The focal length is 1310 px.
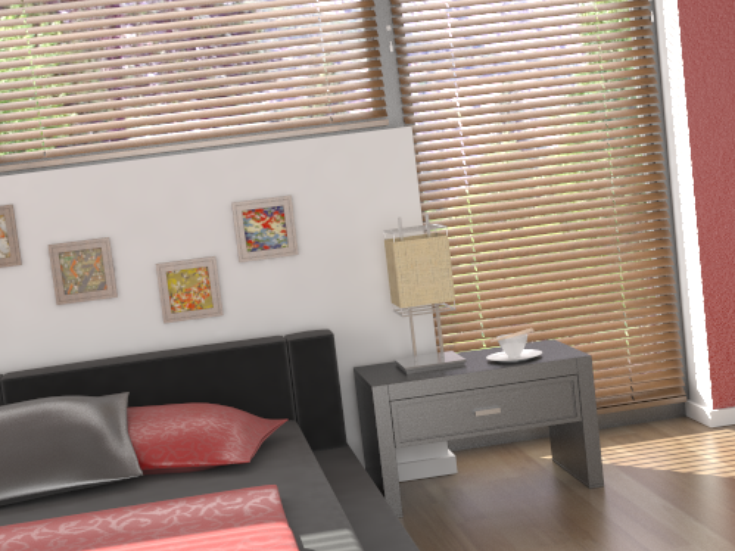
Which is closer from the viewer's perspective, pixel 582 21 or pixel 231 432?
pixel 231 432

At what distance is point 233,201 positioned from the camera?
434 centimetres

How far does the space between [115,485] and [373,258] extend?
128cm

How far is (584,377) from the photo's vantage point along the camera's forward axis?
4108 mm

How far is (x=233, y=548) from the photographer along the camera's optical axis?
270cm

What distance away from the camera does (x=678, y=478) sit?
4150 millimetres

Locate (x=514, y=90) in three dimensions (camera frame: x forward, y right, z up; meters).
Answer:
(4.72, 0.53, 0.66)

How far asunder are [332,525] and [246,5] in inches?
87.9

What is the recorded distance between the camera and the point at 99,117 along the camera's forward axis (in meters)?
4.52

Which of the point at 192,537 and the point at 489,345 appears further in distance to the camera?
the point at 489,345

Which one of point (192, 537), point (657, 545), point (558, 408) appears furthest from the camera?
point (558, 408)

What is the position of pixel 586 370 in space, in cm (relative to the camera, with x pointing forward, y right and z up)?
(410, 68, -30)

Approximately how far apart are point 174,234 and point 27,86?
75 cm

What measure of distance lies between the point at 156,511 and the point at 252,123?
192 centimetres

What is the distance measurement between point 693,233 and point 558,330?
59 centimetres

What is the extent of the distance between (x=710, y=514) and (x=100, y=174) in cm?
217

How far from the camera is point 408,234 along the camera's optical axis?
175 inches

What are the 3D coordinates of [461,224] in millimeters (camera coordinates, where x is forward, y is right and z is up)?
(4734, 339, 183)

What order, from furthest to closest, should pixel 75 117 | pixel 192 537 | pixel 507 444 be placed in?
pixel 507 444, pixel 75 117, pixel 192 537

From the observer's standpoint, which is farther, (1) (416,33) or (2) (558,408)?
(1) (416,33)

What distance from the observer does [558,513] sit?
391 centimetres

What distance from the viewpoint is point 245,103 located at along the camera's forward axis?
4.65 meters

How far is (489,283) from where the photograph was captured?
4.79 metres
